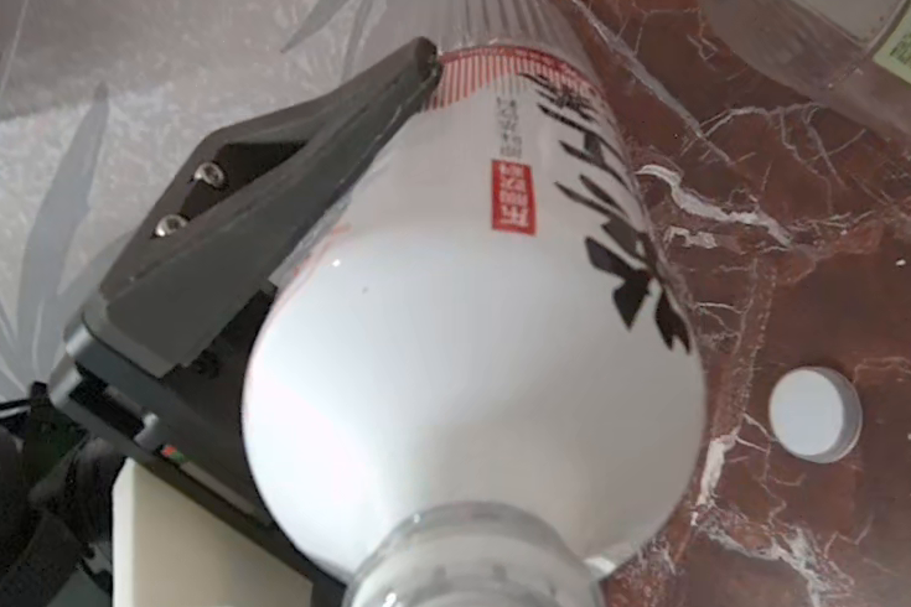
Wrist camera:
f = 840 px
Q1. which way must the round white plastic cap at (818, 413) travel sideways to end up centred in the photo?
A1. left

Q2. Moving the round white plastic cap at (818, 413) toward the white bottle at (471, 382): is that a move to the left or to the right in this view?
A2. left

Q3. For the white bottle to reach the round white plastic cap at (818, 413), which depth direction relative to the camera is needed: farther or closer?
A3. farther

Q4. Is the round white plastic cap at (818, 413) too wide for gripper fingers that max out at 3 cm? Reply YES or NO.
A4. YES

